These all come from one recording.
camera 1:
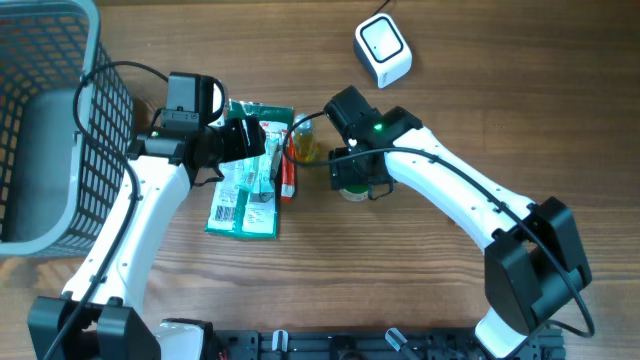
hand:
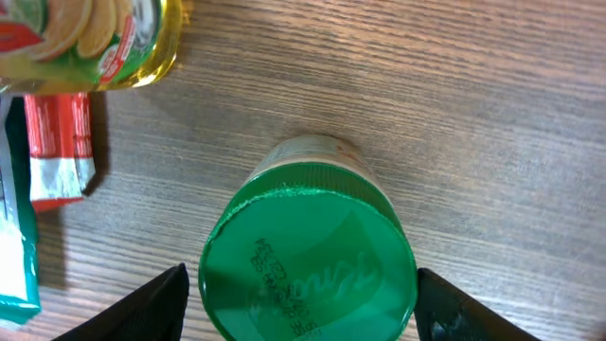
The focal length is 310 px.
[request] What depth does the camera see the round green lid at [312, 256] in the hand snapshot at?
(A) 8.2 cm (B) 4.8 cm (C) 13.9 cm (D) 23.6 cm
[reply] A
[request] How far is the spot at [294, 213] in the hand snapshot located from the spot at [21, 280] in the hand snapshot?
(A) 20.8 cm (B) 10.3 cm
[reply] A
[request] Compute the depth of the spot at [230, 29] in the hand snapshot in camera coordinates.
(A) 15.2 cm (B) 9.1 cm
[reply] A
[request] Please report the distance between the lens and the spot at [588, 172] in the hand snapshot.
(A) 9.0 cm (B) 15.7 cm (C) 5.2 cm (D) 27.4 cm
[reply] B
